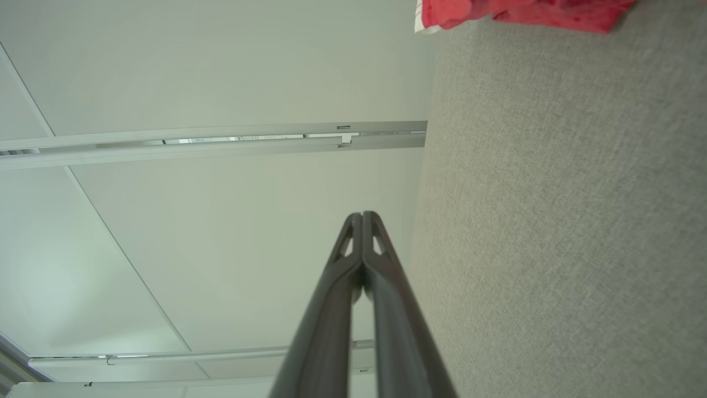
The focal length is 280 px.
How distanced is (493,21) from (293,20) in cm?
50.2

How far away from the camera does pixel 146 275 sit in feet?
3.099

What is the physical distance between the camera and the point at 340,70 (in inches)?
25.39

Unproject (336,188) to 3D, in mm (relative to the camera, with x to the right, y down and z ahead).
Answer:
(-48, -32, 813)

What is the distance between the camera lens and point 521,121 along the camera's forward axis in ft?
0.601

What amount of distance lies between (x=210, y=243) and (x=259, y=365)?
2.566ft

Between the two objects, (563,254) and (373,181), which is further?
(373,181)

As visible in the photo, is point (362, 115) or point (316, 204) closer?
point (362, 115)

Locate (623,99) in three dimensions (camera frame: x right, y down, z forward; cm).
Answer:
(11.9, -4.4, 11.7)

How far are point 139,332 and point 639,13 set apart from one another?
61.15 inches

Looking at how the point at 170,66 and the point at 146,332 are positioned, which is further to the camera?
the point at 146,332

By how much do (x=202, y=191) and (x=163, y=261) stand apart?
0.336 metres

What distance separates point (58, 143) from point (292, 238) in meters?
0.655

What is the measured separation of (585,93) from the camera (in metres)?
0.135

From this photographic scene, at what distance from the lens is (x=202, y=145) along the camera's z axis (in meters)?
0.700

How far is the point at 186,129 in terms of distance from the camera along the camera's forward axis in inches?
26.99

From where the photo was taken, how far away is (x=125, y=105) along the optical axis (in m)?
0.638

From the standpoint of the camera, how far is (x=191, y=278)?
969 mm

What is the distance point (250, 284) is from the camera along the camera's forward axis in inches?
39.57

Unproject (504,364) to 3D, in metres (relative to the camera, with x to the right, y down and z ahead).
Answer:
(0.120, 0.131, 0.216)

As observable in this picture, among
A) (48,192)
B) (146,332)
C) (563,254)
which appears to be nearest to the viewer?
(563,254)

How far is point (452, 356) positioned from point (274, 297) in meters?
0.863

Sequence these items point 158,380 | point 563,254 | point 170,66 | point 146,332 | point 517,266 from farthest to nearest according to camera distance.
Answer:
1. point 158,380
2. point 146,332
3. point 170,66
4. point 517,266
5. point 563,254
